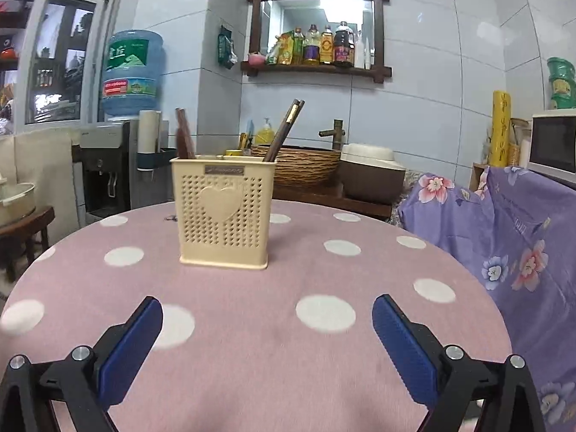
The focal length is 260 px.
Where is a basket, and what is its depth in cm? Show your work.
Location: (222, 196)
Opposite edges: (176, 210), (270, 213)
Apparent size = √((270 - 176)² + (213 - 210)²) = 94 px
Physical size ≈ 13.0 cm
Depth = focal length · physical size / apparent size = 260 · 13.0 / 94 = 36.0 cm
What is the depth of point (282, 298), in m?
0.311
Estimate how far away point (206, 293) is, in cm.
30.9
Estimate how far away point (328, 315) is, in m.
0.281
